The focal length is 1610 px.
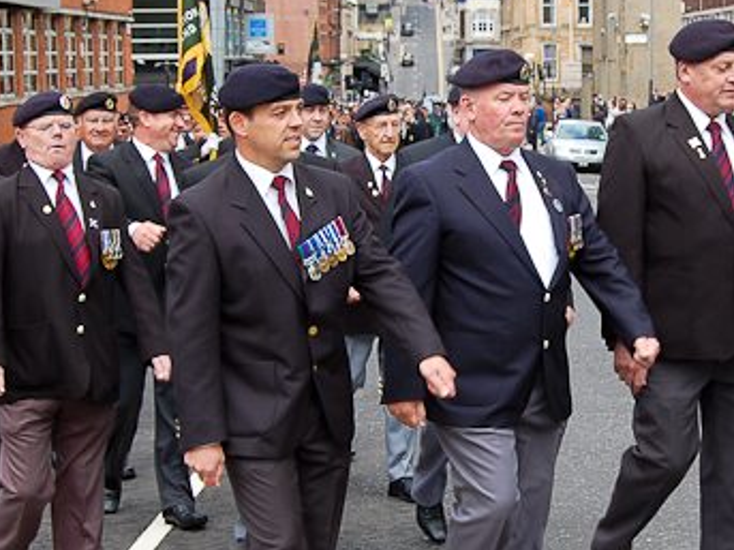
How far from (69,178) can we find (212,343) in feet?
6.41

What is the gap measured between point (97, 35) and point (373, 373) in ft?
144

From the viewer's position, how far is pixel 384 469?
9293 millimetres

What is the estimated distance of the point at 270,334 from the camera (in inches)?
201

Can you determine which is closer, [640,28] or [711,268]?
[711,268]

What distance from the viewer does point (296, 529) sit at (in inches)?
198

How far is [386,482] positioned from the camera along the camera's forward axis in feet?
29.5

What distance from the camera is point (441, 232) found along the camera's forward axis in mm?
5623

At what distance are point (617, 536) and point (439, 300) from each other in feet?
4.01

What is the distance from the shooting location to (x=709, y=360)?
19.2 feet

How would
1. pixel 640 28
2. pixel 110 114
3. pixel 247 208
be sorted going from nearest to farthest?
pixel 247 208, pixel 110 114, pixel 640 28

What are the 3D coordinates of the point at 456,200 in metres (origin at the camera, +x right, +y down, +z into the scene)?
(0.31, -0.26, 5.61)

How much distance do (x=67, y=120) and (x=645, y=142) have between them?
2405 millimetres

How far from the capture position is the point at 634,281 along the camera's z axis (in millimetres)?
5924

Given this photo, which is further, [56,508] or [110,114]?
[110,114]

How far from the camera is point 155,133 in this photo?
28.4ft

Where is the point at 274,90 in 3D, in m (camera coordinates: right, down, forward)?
(-0.29, -0.58, 5.15)

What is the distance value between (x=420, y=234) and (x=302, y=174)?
0.55 m

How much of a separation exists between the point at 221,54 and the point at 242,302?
68.5 meters

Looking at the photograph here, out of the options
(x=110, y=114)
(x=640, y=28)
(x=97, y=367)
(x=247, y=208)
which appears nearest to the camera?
(x=247, y=208)

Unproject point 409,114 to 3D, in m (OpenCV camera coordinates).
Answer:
(0.98, -3.64, 36.72)

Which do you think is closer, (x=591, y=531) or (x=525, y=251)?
(x=525, y=251)

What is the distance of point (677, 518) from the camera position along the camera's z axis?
25.5 feet
